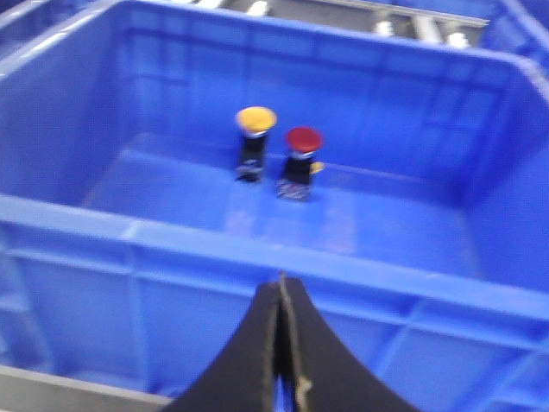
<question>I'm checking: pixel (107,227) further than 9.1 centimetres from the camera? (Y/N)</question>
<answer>Y</answer>
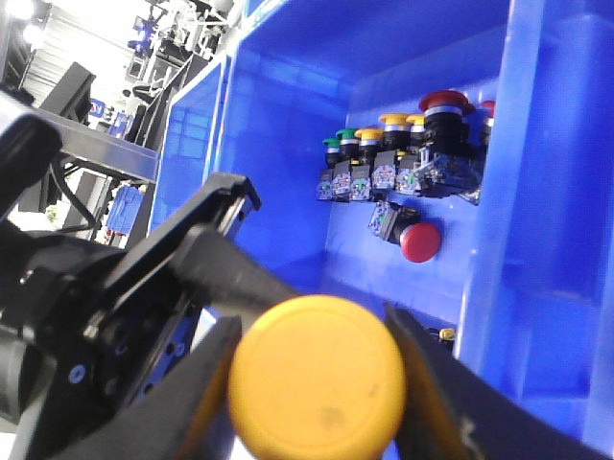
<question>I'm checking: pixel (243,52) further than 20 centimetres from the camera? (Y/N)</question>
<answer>Y</answer>
